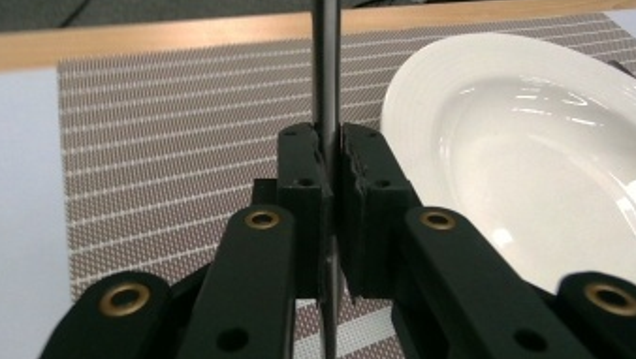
[INFO] the point at (145, 132) camera depth (inches): 8
[INFO] farther of the white deep plate at (552, 156) and the striped placemat at (164, 128): white deep plate
[INFO] distance from camera to the point at (149, 123) (inches): 8
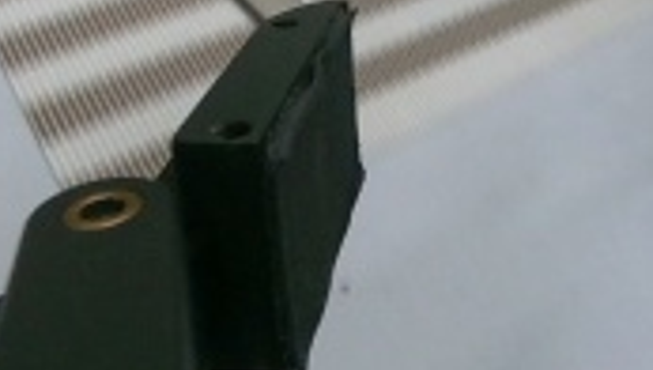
[INFO] the point at (598, 32) camera depth (inches): 8
[INFO] farther of the point at (466, 273) and the point at (643, 39): point at (643, 39)
[INFO] distance from camera to the point at (141, 1) (inches): 9
